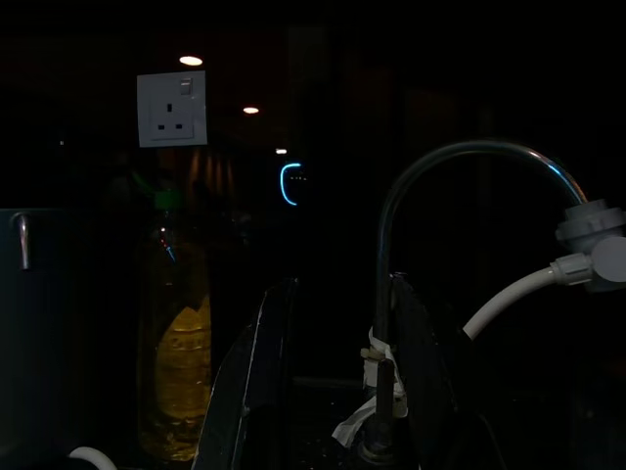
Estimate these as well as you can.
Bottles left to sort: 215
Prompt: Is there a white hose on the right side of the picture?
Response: Yes, there is.

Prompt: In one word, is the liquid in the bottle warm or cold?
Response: Unknown

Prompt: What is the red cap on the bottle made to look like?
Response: The cap is green, not red.

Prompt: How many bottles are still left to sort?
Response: There are 215 bottles left to sort.

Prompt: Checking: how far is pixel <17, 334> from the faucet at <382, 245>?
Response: 33.9 cm

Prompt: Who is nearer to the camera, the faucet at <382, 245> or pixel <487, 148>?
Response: Pixel <487, 148>

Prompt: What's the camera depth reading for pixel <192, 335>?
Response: 39.3 cm

